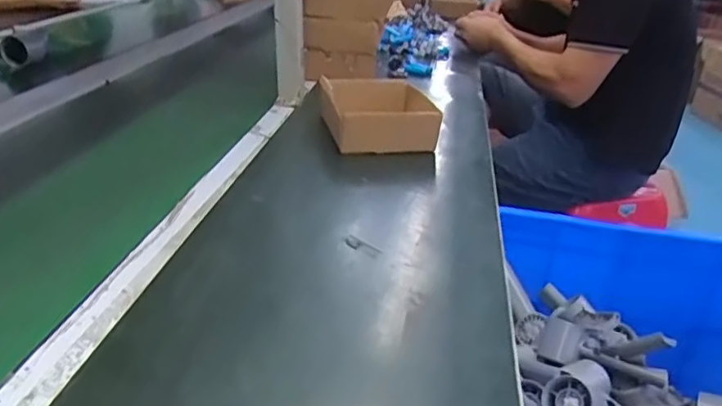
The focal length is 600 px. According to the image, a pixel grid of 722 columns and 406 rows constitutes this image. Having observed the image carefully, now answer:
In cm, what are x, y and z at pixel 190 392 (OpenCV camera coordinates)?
(-11.5, 12.8, 40.6)

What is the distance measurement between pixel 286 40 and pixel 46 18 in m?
0.96

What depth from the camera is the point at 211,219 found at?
2.008 ft

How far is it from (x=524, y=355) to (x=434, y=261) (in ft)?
1.09

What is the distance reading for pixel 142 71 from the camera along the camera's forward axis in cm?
124.3

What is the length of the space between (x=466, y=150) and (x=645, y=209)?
0.80 meters

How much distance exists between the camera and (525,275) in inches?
35.19

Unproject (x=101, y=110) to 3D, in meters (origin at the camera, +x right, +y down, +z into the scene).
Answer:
(-0.512, -0.183, 1.187)

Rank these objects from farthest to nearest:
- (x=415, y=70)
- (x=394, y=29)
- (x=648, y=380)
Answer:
(x=394, y=29) → (x=415, y=70) → (x=648, y=380)

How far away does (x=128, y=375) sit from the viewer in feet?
1.36

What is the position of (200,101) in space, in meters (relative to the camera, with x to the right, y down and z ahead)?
(-0.314, -0.200, 1.182)

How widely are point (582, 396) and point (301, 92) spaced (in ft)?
1.97

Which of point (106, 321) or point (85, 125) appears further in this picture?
point (85, 125)

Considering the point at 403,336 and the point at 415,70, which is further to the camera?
the point at 415,70

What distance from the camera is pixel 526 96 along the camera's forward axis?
4.206 feet

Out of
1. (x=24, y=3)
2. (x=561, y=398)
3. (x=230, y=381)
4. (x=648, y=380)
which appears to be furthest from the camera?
(x=24, y=3)

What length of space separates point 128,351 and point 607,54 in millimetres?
994

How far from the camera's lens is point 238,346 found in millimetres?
449

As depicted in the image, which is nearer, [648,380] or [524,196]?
[648,380]

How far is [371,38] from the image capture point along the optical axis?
1.07m

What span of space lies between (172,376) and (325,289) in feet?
0.50

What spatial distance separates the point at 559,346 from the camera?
2.537ft

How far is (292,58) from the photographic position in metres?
0.92
